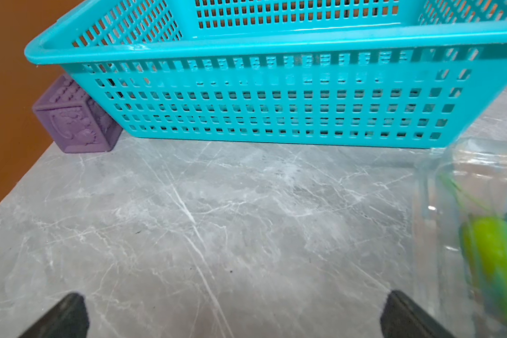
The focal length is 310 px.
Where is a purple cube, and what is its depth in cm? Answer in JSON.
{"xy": [83, 131], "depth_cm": 29.0}
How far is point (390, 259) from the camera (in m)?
0.18
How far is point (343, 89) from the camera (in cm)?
20.3
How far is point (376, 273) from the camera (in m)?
0.18
